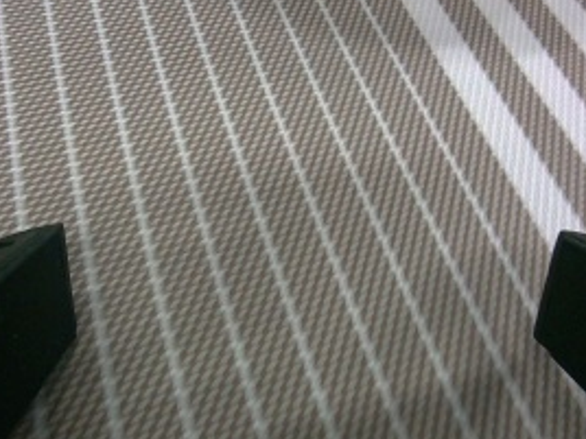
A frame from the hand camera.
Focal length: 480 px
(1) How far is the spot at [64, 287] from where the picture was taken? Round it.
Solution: 8 cm
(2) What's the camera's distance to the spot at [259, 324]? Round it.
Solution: 10 cm
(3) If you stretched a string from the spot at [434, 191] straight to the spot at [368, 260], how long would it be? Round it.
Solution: 3 cm
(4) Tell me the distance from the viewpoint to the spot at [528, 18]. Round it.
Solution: 15 cm
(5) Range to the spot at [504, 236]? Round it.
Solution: 12 cm
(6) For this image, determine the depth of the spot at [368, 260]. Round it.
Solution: 11 cm
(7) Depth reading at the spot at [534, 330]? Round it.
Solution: 11 cm
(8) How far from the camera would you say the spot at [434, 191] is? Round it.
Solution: 12 cm
